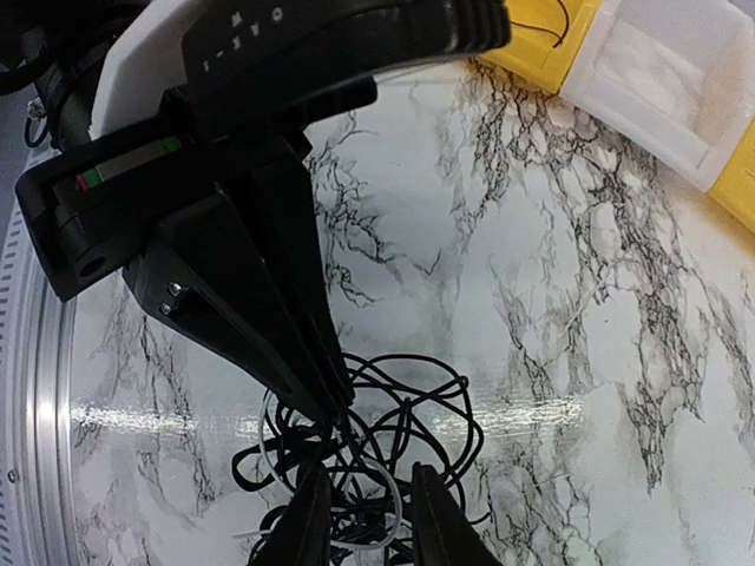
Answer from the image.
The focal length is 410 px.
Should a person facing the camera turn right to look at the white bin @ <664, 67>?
No.
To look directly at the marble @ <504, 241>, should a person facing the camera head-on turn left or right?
Left.
